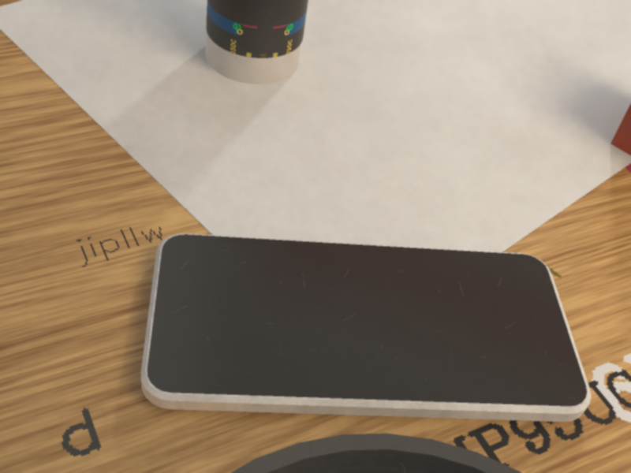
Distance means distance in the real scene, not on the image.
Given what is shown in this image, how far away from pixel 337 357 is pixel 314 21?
9.05 inches

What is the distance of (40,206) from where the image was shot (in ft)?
1.036

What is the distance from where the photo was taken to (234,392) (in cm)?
25.9

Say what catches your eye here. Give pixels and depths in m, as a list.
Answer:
- phone [358, 331]: 0.283 m

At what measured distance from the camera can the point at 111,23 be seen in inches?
16.23

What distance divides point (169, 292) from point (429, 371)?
0.312 ft

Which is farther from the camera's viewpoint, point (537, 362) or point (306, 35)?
point (306, 35)

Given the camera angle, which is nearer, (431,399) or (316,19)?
(431,399)

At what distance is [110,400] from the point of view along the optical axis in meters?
0.260

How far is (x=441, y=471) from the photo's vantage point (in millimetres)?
136

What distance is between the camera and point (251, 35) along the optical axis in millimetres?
371

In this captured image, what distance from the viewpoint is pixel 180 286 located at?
286 mm

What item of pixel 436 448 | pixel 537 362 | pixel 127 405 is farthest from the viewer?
pixel 537 362

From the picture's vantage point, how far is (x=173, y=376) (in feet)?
0.852

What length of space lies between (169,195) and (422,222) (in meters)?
0.106

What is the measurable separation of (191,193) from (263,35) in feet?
0.296

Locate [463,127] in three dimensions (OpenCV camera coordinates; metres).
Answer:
(0.072, -0.053, 0.389)

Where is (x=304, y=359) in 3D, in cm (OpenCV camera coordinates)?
(-0.4, 4.2, 27.1)
